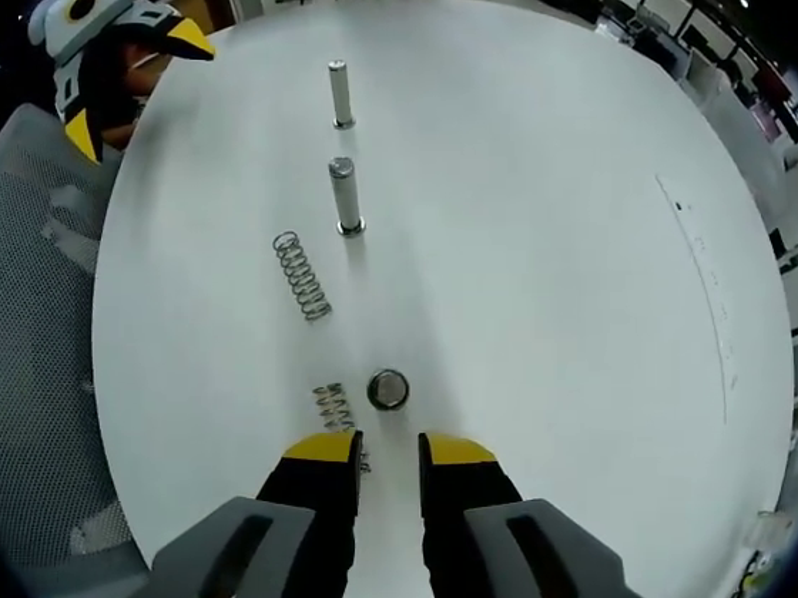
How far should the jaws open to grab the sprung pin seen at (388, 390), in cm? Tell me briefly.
About 2.2 centimeters, judging by the image.
